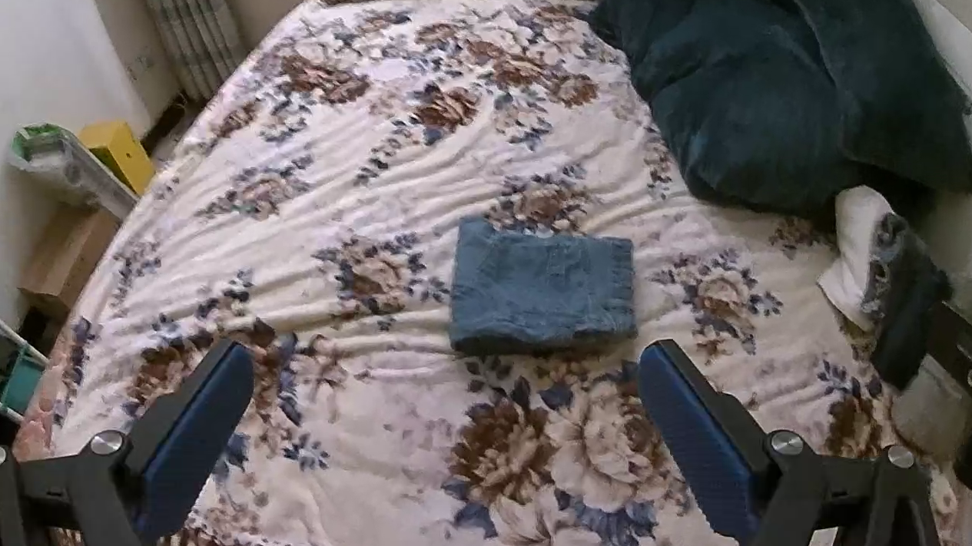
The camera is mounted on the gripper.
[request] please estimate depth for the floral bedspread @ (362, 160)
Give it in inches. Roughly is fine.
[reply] 38 inches
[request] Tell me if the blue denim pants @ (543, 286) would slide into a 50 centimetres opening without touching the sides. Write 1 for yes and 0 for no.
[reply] 1
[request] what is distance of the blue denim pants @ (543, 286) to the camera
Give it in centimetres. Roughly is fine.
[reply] 70 centimetres
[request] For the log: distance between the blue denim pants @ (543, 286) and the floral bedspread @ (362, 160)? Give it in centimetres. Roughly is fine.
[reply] 48 centimetres
